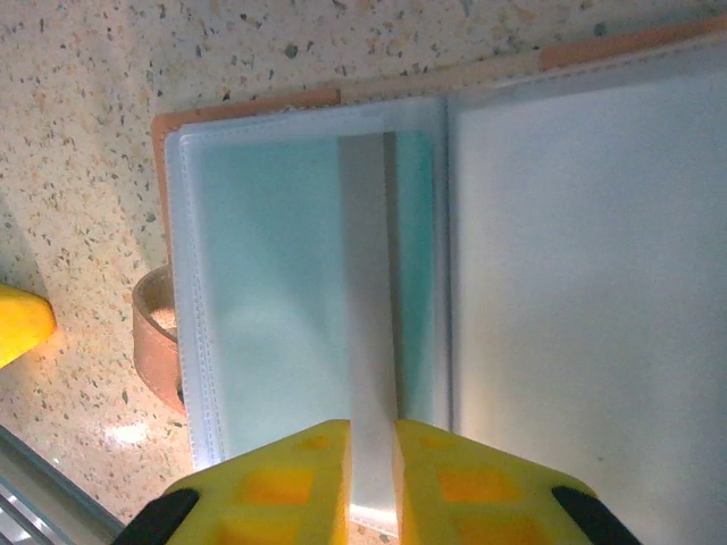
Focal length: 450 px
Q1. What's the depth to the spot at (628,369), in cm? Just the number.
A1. 7.4

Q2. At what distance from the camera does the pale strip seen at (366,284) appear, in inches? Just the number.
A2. 3.6

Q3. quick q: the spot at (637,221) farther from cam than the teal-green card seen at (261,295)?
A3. No.

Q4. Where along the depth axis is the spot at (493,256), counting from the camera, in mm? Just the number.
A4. 82

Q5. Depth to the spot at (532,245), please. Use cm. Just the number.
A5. 7.8

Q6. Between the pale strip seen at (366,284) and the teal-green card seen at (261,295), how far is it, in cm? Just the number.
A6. 2.8

